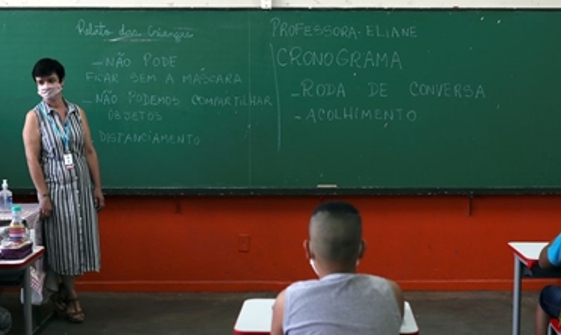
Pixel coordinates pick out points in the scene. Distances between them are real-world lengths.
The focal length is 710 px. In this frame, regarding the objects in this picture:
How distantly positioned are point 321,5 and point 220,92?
92cm

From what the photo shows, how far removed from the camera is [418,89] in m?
4.96

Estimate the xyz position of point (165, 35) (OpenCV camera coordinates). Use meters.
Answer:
(-0.79, -0.90, 4.88)

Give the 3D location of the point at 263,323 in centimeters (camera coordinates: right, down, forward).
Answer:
(-6, 54, 245)

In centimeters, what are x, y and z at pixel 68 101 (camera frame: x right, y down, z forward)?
(-140, -44, 472)

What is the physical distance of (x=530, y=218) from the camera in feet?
16.7

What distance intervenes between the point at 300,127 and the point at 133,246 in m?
1.46

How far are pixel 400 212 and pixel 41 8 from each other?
2.86 m

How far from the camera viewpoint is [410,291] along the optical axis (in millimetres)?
5127

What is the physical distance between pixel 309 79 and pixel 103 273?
6.63 feet

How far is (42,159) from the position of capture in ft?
14.0

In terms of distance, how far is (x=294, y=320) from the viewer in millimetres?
1974

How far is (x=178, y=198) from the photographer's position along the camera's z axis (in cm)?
502

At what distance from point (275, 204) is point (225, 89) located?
0.88 metres

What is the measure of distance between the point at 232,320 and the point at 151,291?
87cm

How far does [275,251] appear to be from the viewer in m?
5.10

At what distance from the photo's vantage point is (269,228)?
5.07m

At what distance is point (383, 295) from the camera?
6.55 feet
